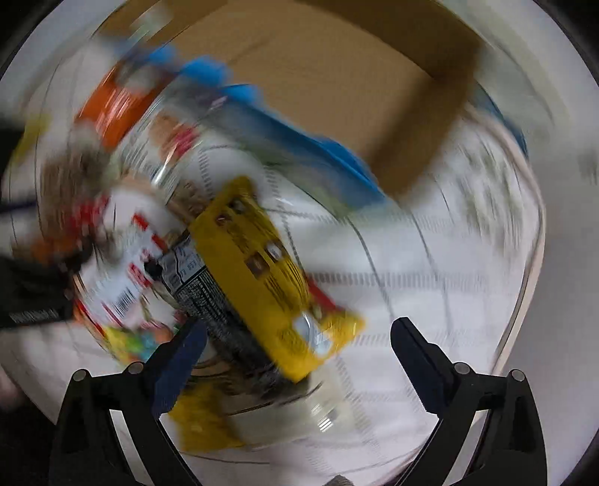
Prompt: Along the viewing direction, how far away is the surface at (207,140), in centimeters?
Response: Around 18.7 cm.

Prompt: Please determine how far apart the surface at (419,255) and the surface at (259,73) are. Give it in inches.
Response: They're about 10.7 in apart.

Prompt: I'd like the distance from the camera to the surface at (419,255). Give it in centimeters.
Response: Estimated at 23.5 cm.

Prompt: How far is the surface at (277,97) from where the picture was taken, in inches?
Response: I'd say 7.9 in.

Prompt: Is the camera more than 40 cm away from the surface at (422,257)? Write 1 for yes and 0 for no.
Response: 0

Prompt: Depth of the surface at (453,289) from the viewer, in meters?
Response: Close to 0.231 m.

